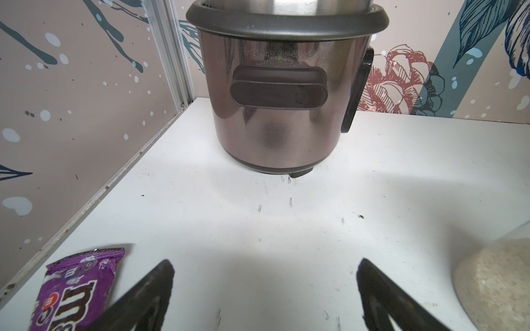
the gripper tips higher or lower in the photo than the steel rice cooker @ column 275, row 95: Lower.
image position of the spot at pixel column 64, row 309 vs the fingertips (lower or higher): Lower.
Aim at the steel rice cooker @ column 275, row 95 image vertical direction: Up.
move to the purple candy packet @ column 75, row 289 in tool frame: Left by 155 mm, down by 69 mm and forward by 30 mm.
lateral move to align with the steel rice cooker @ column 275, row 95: Right by 9 mm.
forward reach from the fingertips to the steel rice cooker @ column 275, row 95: 89 mm.
